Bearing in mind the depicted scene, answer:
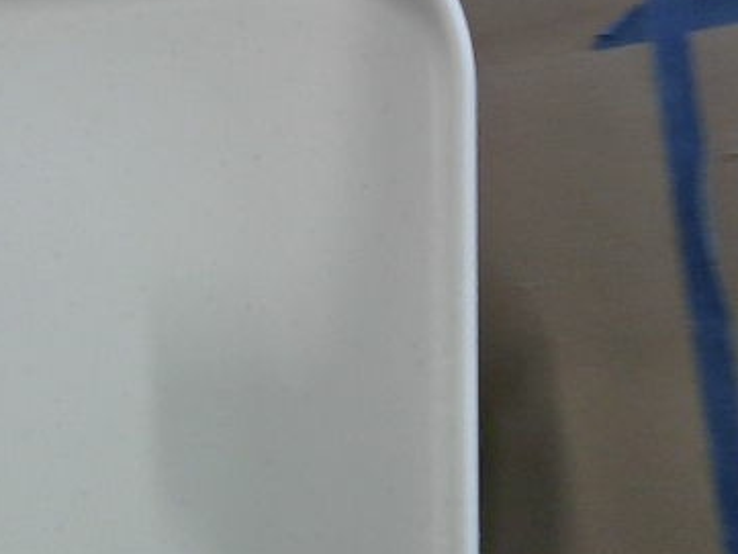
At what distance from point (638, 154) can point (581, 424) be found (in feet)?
0.240

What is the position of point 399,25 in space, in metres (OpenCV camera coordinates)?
(0.007, -0.058, 0.214)

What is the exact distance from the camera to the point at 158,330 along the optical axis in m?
0.207

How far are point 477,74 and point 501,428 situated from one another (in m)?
0.098

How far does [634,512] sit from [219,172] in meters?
0.140

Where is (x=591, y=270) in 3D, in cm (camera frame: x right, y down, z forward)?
(5.9, -0.2, 25.0)

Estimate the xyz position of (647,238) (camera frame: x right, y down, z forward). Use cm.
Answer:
(7.2, -1.0, 24.4)

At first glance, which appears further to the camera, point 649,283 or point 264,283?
point 649,283

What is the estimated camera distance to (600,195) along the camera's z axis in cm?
24.8

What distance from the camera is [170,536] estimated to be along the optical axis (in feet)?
0.686

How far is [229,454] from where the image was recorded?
0.206m

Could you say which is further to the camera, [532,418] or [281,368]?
[532,418]

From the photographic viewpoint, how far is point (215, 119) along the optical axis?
0.677 feet

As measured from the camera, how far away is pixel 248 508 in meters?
0.206

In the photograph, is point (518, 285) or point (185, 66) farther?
point (518, 285)

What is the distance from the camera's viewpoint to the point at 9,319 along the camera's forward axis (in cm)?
21.6

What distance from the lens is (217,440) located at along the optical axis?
20.6 centimetres

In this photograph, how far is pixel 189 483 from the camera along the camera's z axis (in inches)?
8.18

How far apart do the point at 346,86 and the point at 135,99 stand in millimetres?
47

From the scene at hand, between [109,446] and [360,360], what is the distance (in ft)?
0.193

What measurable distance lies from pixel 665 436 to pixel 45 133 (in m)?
0.169
